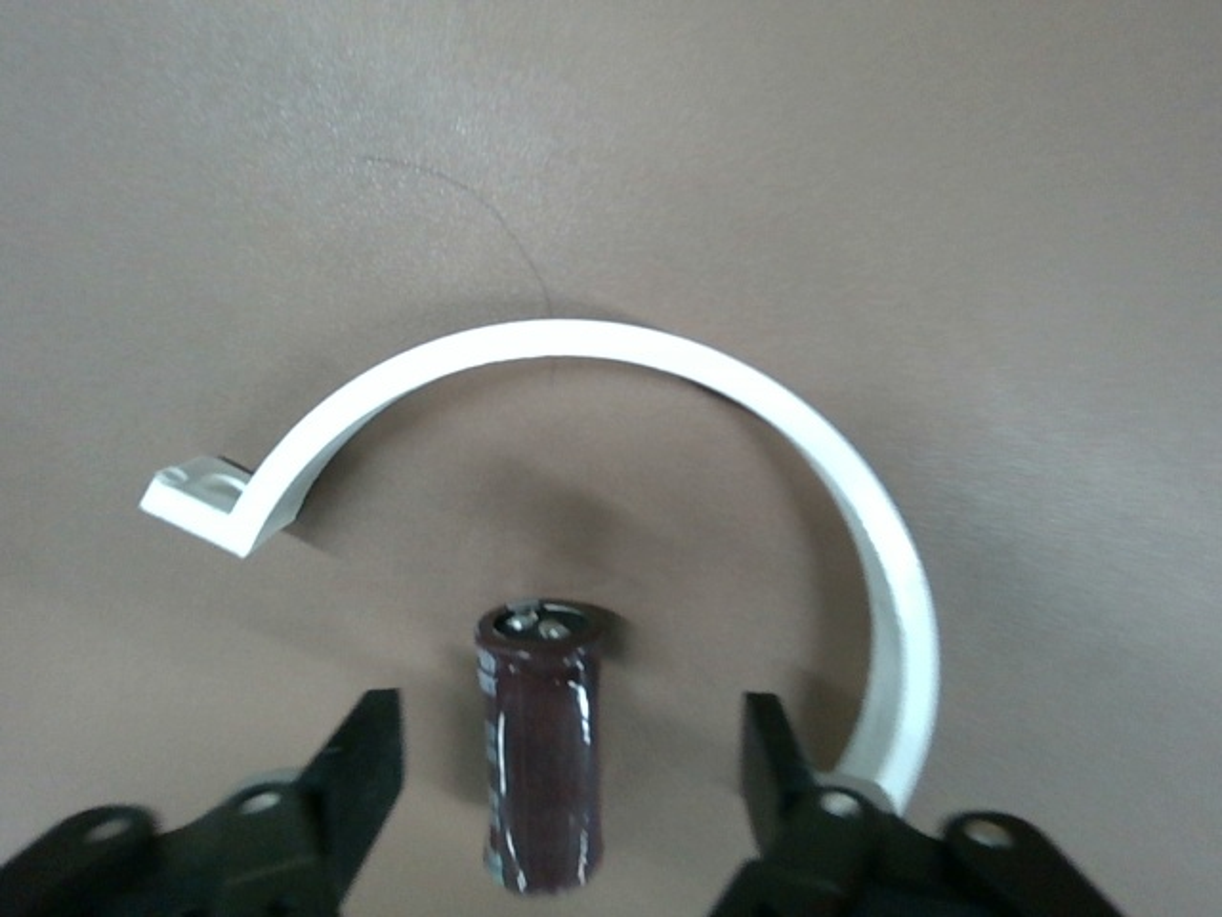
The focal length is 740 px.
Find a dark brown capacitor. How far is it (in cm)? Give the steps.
Location: (541, 650)
Endpoints: (487, 746), (596, 746)
Size in pixels = 596 - 487 = 109 px
Physical size ~ 2.5 cm
Depth = focal length * physical size / size in pixels = 740 * 2.5 / 109 = 17.0 cm
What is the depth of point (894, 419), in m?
0.17
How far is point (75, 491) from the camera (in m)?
0.18
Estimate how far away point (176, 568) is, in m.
0.18
